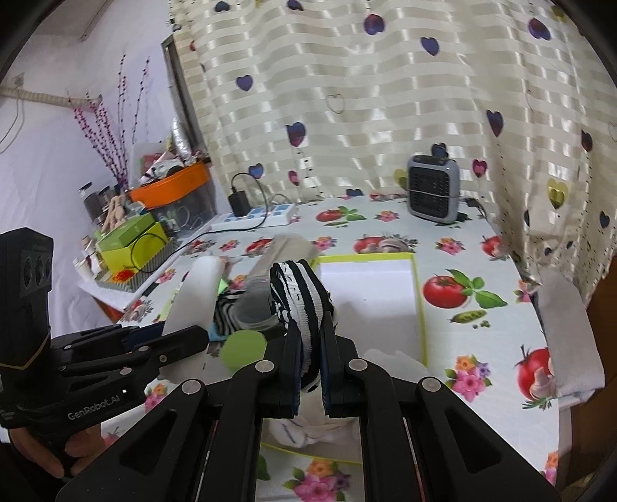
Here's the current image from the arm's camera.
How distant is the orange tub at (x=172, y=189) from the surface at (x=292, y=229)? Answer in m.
0.395 m
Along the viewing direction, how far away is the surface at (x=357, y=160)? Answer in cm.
55.4 cm
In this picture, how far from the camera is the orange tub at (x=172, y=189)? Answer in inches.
23.9 in
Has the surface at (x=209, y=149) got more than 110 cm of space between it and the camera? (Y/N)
N
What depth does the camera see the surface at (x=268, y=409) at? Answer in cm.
6.5 cm
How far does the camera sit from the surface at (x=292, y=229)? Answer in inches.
22.1 in
